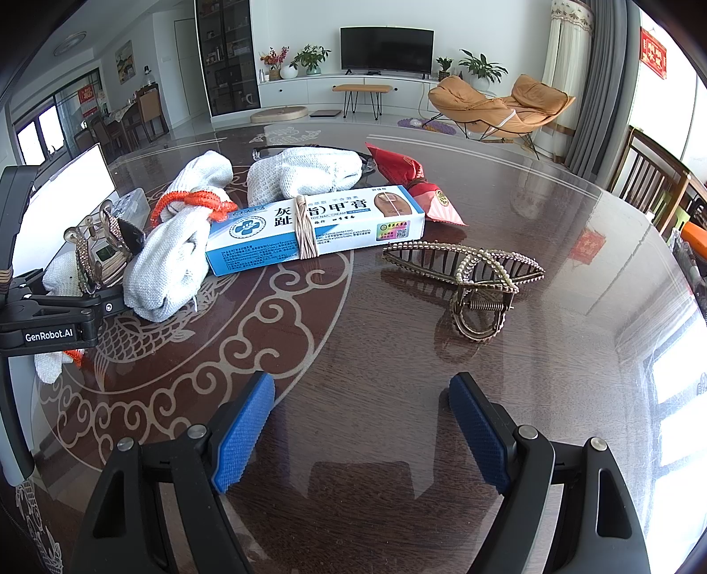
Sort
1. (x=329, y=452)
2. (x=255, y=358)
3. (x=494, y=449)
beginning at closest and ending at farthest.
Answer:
(x=494, y=449)
(x=329, y=452)
(x=255, y=358)

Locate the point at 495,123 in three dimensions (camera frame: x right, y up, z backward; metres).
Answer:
(0.762, 0.903, -1.138)

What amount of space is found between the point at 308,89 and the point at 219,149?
257.5cm

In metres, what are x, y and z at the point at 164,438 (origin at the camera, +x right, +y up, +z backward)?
(-0.096, -0.074, -0.096)

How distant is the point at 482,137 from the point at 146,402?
1849mm

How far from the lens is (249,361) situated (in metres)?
0.127

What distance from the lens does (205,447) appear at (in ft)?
0.204

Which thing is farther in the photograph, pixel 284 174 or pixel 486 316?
pixel 284 174

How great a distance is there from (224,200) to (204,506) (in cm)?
18.2

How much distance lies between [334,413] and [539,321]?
13.0 cm

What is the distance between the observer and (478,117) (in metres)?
1.159

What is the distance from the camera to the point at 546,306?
14.4 cm

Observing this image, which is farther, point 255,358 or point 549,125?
point 549,125

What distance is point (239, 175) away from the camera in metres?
0.269

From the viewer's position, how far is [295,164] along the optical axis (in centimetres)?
18.3

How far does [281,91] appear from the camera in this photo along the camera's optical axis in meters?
2.248

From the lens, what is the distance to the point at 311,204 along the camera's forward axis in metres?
0.172
